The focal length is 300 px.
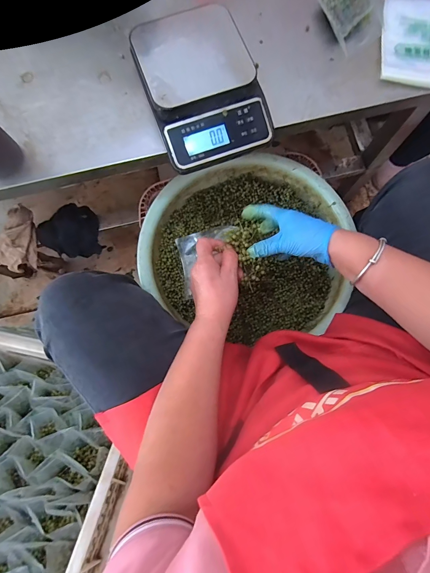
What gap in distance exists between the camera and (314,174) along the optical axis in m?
0.550

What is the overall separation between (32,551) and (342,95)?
80.2cm

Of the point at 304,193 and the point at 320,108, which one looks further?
the point at 304,193

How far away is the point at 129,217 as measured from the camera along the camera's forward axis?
69.0cm

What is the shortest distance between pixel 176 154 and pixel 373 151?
0.474 m

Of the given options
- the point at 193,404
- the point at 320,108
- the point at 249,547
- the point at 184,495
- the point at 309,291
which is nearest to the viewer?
the point at 249,547

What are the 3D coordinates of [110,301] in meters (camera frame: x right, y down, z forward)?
(-0.128, 0.019, 0.375)

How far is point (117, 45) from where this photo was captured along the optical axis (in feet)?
1.579

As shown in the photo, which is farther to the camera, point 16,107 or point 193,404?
point 16,107

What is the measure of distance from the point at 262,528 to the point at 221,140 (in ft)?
1.390

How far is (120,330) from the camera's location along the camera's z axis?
357mm

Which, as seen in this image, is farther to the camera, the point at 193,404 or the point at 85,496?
the point at 85,496

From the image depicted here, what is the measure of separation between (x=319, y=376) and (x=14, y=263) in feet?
2.201

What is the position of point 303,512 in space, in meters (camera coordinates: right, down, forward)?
(0.053, 0.135, 0.179)

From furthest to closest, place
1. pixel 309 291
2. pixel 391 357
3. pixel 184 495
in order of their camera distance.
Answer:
pixel 309 291 → pixel 391 357 → pixel 184 495

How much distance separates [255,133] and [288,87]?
0.106 m

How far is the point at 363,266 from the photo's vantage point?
35.0cm

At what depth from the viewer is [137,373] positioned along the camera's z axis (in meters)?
0.358

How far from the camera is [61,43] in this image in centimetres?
49.0

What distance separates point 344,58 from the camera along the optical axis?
0.454 metres

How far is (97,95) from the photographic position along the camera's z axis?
0.468 meters

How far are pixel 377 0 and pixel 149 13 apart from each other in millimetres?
359

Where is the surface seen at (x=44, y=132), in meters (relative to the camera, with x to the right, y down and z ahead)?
(-0.257, -0.233, 0.459)
